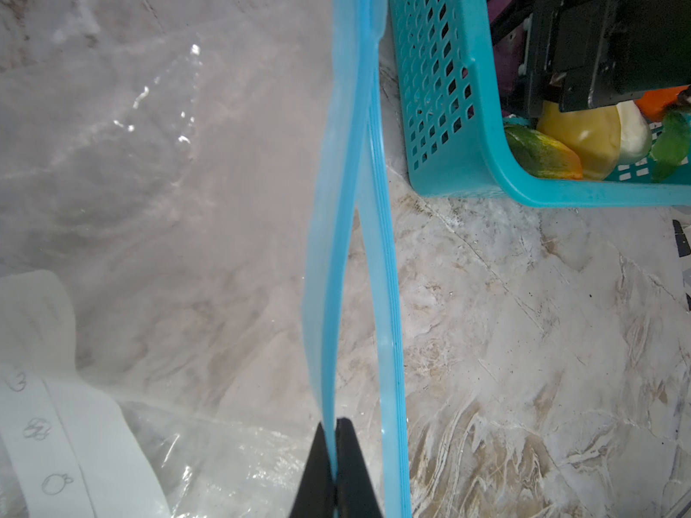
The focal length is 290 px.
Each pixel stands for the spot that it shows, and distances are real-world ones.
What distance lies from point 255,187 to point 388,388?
168 mm

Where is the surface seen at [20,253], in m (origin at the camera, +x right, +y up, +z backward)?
(-0.167, 0.003, -0.142)

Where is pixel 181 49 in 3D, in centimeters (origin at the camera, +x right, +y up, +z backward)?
(-10.5, 12.4, -18.6)

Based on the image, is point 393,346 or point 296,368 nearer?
point 296,368

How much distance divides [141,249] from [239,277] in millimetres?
57

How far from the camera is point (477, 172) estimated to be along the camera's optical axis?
0.167 m

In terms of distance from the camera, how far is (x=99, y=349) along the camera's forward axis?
0.494 ft

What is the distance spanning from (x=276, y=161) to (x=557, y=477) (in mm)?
379

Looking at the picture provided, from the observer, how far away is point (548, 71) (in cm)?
18.0

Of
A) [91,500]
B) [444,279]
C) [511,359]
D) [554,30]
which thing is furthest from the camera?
[511,359]

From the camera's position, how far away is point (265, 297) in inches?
7.50

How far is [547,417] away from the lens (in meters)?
0.291

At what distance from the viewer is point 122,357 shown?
154mm

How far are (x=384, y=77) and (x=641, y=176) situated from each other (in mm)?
299

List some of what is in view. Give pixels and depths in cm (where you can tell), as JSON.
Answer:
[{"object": "desk", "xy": [528, 359], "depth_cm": 28.7}, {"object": "teal basket", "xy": [474, 180], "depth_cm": 17.3}, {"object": "zipper", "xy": [329, 268]}, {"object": "zip-top bag", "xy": [124, 201], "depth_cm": 16.3}]

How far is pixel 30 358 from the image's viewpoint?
0.136 meters

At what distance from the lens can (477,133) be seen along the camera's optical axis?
152 mm

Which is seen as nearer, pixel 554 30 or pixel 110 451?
pixel 110 451
